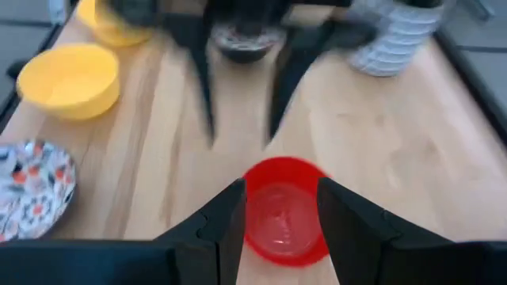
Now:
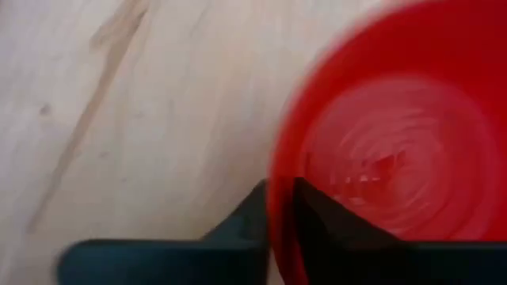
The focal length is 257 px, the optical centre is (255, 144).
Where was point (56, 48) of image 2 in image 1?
[148, 223]
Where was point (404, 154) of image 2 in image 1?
[288, 214]
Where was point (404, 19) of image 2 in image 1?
[262, 167]
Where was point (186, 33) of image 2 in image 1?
[189, 196]
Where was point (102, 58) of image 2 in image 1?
[163, 220]
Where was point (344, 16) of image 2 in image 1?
[256, 153]
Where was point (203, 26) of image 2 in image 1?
[195, 190]
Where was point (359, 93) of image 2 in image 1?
[261, 196]
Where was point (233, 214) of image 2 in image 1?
on the gripper
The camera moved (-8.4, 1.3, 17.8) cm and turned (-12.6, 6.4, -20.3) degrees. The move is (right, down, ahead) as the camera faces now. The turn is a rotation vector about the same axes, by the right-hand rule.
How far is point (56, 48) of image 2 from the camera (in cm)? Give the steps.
Same point in image 1: (148, 223)
Lens distortion: small
Corrected for the turn = (148, 223) rotated by (12.6, -6.4, 20.3) degrees = (104, 120)
Parallax in y = 120 - 48 = 72 px
Pixels from centre = 120 - 144 = -24 px
Depth = (focal length × move down - pixels from centre × move ahead) / parallax = (257 × 1.3 - (-24) × 17.8) / 72 = (334.1 - (-427.2)) / 72 = 761.3 / 72 = 10.6 cm
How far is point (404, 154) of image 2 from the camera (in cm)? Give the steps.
Same point in image 1: (288, 214)
Lens distortion: small
Corrected for the turn = (288, 214) rotated by (12.6, -6.4, 20.3) degrees = (243, 159)
Parallax in x = 243 - 404 = -161 px
Pixels from centre = 243 - 255 = -12 px
Depth = (focal length × move right - pixels from centre × move ahead) / parallax = (257 × (-8.4) - (-12) × 17.8) / (-161) = (-2158.8 - (-213.6)) / (-161) = -1945.2 / (-161) = 12.1 cm
